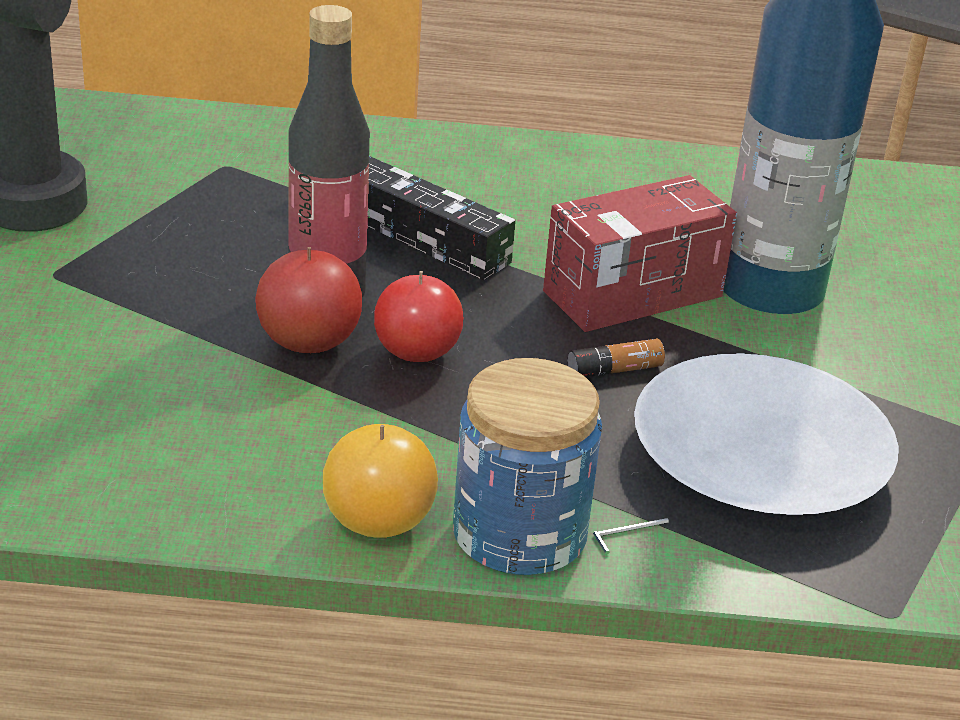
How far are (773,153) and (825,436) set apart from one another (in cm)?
22.1

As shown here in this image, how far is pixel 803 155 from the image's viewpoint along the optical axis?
123.3 cm

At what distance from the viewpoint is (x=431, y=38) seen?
3456 mm

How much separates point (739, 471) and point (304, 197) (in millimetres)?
376

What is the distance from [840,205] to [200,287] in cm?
50.1

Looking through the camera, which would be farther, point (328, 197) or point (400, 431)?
point (328, 197)

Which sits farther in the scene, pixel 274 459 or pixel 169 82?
pixel 169 82

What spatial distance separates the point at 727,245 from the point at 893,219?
23.2cm

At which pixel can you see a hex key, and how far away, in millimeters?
(625, 529), 1081 millimeters

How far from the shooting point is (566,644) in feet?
6.624

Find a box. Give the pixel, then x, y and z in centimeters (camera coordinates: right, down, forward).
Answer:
(438,221), at (-3.3, -11.1, 132.6)

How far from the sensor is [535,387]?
1.014 meters

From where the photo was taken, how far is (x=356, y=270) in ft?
4.161

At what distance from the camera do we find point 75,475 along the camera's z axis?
1095 mm

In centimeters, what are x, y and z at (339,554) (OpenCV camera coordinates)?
(-8.9, 12.3, 104.8)

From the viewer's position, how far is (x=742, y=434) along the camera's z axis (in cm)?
117.1

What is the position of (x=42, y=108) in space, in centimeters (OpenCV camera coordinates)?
(-34.6, -19.9, 130.5)

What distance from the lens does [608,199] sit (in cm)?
128.4

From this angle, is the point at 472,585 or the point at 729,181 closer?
the point at 472,585
